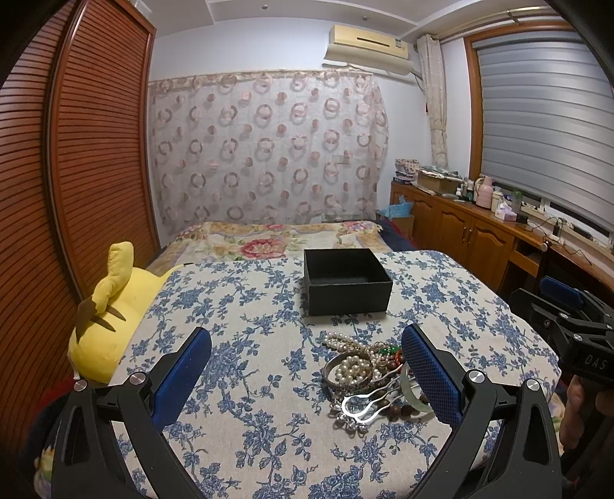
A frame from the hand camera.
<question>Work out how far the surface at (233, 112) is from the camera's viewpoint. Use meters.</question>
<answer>1.75 metres.</answer>
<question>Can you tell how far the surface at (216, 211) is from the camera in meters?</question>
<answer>2.11 metres.</answer>
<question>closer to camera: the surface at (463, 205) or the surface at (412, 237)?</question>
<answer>The surface at (463, 205).</answer>
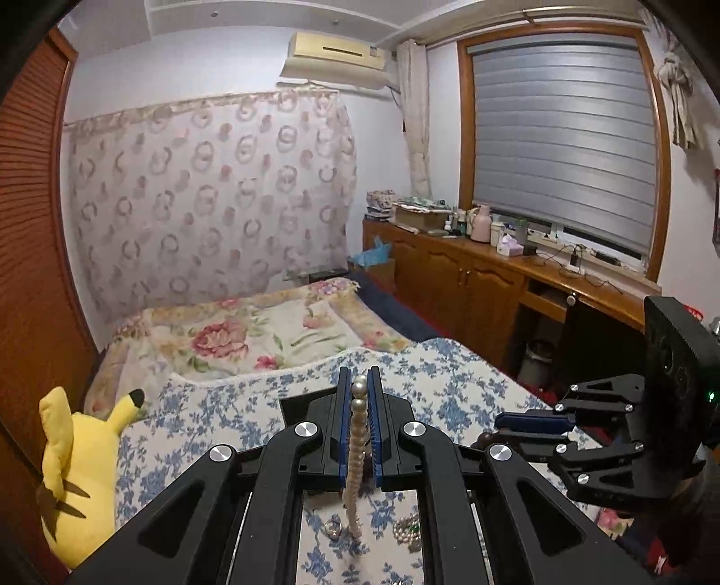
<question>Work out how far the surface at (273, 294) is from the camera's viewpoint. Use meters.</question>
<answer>1.45 metres.</answer>
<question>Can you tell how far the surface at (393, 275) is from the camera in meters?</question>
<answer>2.11 metres.</answer>
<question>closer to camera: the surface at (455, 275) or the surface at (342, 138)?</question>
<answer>The surface at (455, 275).</answer>
